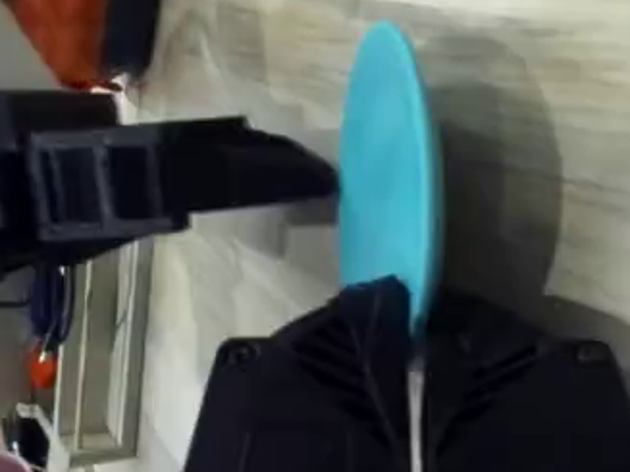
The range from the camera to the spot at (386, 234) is 7.9 inches.
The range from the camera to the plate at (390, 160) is 7.9 inches.
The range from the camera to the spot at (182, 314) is 16.9 inches.
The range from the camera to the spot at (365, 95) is 8.6 inches.
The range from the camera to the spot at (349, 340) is 6.4 inches.
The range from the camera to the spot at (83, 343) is 19.2 inches.
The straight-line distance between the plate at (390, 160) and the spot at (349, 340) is 2.4 inches.
